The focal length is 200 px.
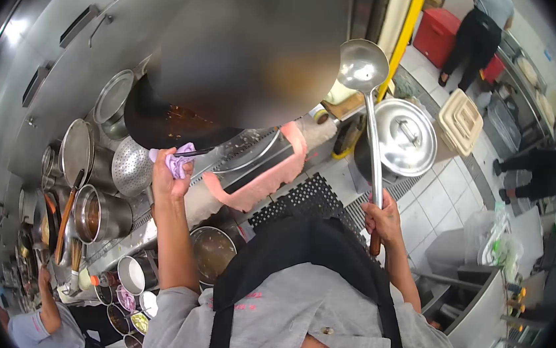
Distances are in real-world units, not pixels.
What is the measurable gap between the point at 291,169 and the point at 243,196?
0.19 metres

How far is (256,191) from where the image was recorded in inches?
29.42

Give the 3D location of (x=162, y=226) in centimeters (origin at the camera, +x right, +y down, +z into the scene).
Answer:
(-22.3, 10.2, 34.0)

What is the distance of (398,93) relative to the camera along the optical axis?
1.34 m

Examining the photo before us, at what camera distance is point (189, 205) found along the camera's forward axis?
0.62 m

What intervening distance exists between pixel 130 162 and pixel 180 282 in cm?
64.2

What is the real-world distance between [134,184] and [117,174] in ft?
0.34

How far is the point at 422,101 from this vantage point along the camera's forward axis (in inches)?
53.98

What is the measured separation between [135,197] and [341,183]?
3.965 feet

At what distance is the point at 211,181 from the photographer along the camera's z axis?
630mm

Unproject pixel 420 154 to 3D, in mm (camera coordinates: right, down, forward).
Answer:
(609, -82, 710)

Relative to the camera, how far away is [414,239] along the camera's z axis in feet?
3.89

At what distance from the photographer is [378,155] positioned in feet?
1.35

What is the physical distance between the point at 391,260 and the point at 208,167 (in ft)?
2.12

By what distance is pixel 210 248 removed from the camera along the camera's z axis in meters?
0.85

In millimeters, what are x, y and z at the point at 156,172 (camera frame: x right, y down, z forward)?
(-237, -3, 347)

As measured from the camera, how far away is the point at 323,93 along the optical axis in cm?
76.2
